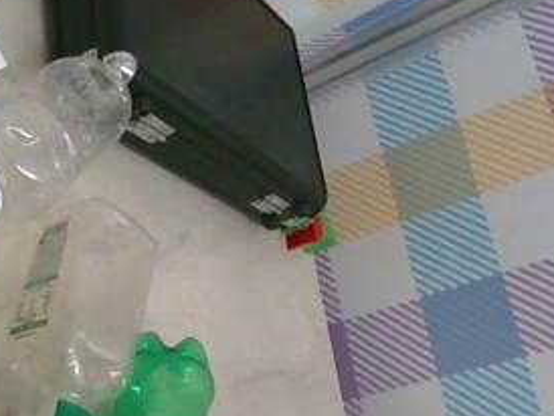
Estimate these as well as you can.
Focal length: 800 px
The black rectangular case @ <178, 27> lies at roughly 58.1 centimetres from the camera.
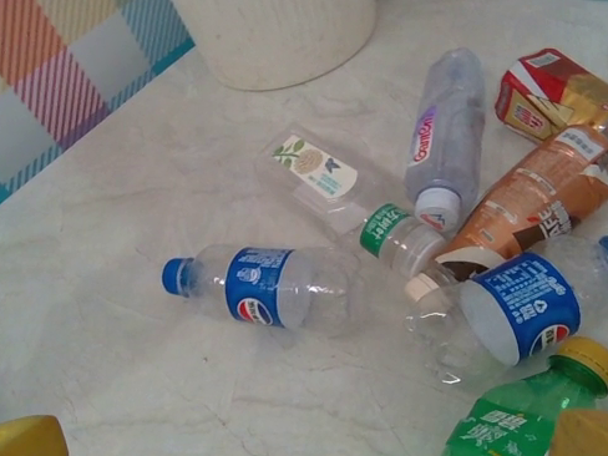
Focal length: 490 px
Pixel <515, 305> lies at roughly 27.1 centimetres from the camera.
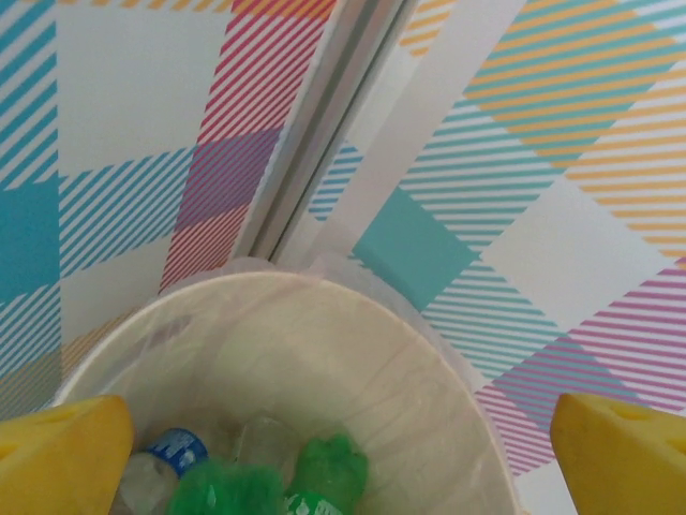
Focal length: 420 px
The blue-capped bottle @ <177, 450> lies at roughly 32.0 centimetres from the camera.
